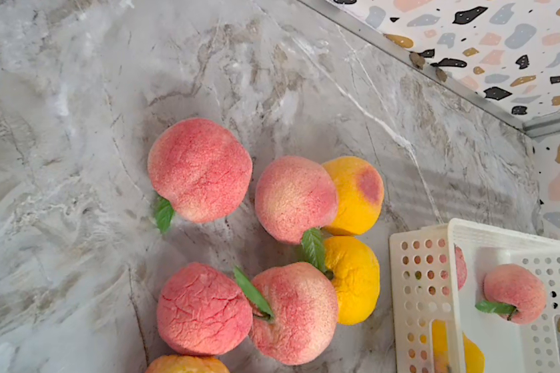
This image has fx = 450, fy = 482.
Operator: For my lab report, what is the width of the pink peach near (294, 186)? Roughly is fine.
Robot: 7 cm.
Operator: What is the depth value of the pink peach near (294, 186)? Roughly is fine.
Robot: 36 cm.
Operator: Can you estimate how wide the pink-red peach near (201, 163) actually is? Roughly is fine.
Robot: 7 cm.
Operator: What is the distance between the pink peach near (294, 186) and the pink-red peach near (201, 163), measured point to point? Roughly is fine.
Robot: 9 cm.
